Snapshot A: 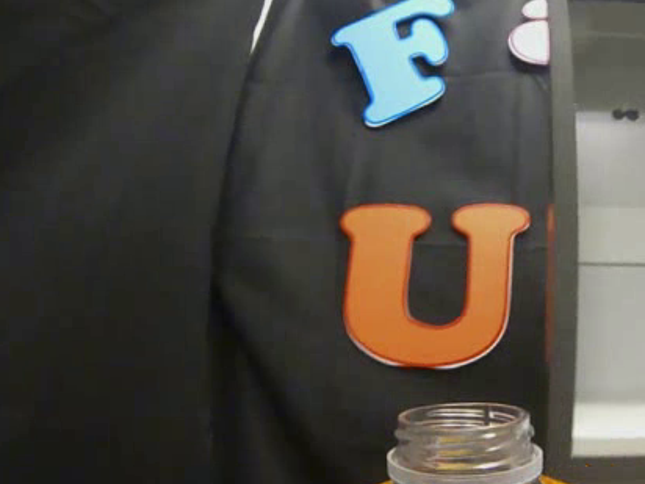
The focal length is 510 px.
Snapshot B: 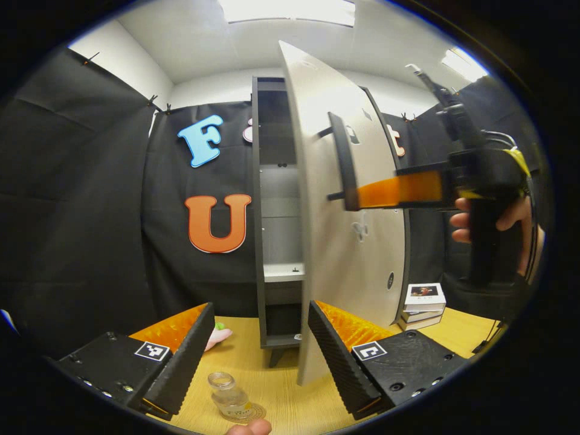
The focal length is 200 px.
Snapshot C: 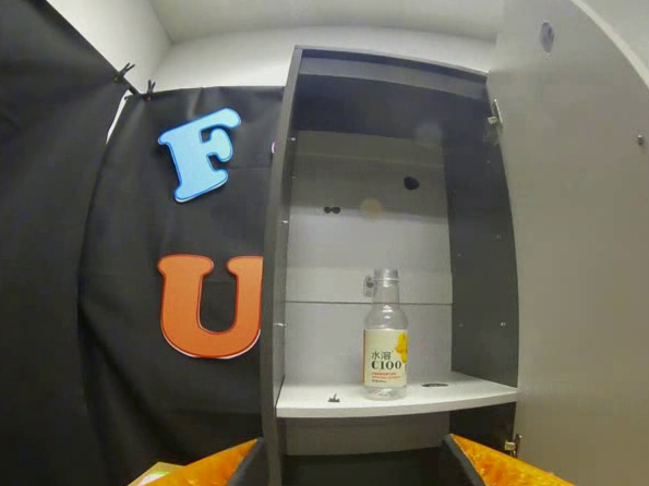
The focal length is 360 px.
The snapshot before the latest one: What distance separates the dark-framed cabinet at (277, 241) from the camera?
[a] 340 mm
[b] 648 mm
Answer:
b
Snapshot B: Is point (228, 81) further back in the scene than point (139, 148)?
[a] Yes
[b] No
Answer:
a
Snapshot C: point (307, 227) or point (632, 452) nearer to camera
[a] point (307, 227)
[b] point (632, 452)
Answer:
b
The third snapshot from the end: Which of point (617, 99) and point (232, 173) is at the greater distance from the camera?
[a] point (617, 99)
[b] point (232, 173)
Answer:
b
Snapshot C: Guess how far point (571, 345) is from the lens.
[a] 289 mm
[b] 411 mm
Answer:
a
